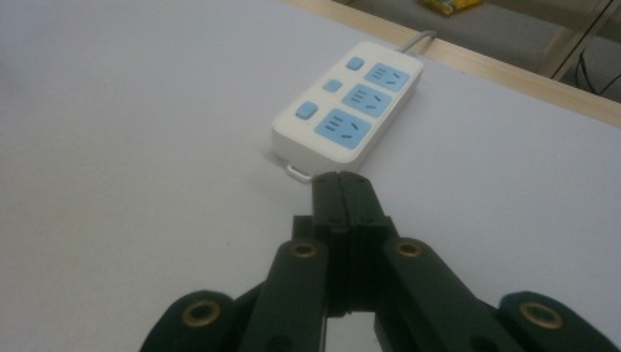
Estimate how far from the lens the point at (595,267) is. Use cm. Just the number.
21.7
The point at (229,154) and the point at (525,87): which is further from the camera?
point at (525,87)
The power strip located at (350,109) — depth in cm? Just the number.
25.7
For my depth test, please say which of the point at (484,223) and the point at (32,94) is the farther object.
point at (32,94)
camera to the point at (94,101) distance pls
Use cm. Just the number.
28.3
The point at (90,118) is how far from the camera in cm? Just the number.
27.1
